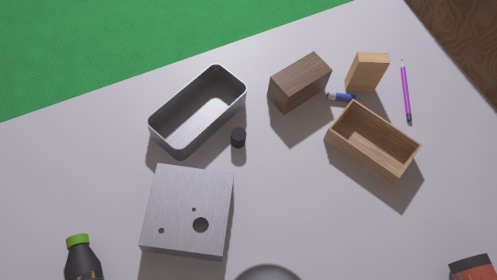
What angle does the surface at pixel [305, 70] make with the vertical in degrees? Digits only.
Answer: 90
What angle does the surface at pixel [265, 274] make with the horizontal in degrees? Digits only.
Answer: 62
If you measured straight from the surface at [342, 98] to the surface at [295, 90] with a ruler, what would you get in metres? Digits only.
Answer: 0.106
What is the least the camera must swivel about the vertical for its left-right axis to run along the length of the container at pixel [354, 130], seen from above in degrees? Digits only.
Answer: 39
